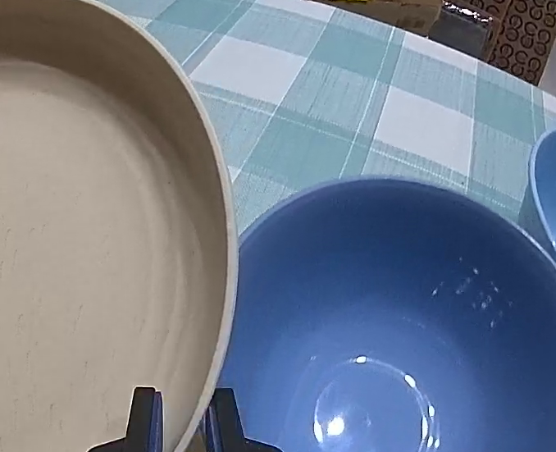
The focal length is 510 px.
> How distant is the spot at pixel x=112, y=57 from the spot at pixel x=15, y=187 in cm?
Around 5.4 centimeters, point to point.
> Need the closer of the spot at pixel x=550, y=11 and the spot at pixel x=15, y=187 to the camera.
Going with the spot at pixel x=15, y=187.
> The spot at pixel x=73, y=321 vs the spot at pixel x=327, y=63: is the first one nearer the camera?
yep
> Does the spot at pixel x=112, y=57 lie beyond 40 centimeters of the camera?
nope
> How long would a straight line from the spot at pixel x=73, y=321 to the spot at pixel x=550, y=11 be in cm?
About 123.8 centimeters apart.
